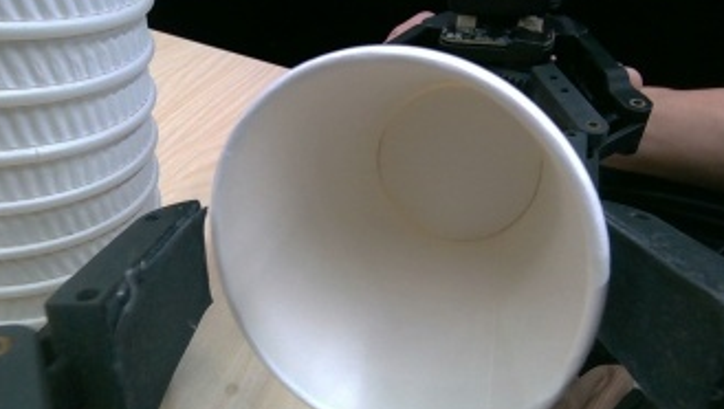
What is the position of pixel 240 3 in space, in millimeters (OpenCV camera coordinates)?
(-177, -293, 682)

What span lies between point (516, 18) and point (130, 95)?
15.8 cm

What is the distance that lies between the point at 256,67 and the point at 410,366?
50.7cm

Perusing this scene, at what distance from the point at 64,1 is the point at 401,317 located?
0.339 ft

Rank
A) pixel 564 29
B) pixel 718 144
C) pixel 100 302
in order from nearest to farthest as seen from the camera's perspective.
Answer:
pixel 100 302 → pixel 564 29 → pixel 718 144

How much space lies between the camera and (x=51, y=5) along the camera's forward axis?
0.329ft

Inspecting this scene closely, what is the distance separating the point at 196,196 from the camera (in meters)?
0.332

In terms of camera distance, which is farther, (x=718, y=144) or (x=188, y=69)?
(x=188, y=69)

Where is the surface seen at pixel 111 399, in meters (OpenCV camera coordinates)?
(-0.035, 0.027, 0.065)

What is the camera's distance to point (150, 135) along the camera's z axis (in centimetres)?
15.0

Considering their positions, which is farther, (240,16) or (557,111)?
(240,16)

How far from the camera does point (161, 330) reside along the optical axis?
0.074 meters

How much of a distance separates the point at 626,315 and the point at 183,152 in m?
0.352

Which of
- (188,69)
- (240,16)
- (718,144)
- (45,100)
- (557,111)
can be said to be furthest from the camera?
(240,16)

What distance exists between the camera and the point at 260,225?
98mm

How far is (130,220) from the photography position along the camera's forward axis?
0.496 ft

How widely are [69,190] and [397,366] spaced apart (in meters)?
0.097

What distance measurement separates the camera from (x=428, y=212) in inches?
5.30

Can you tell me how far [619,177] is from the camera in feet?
1.347

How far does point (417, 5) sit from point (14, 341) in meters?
0.633

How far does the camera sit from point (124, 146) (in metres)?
0.135

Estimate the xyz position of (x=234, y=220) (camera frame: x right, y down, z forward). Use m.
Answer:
(-0.025, 0.003, 0.093)

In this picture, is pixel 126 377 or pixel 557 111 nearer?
pixel 126 377
